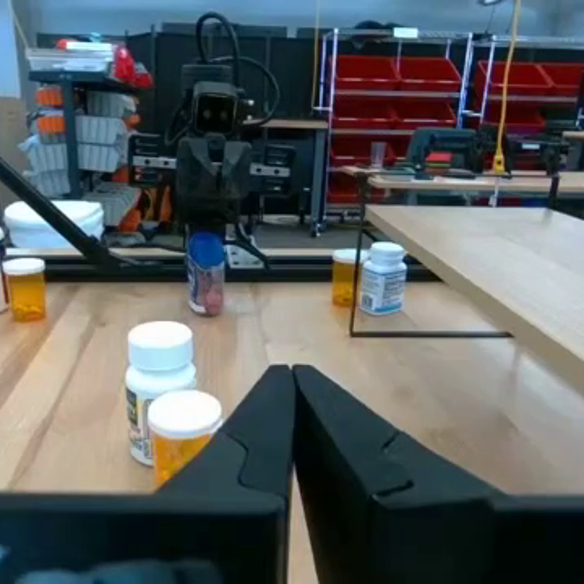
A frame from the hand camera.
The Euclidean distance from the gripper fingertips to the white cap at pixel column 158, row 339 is 24.7 cm.
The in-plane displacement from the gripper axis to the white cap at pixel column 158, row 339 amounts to 6.4 cm left and 9.5 cm down.
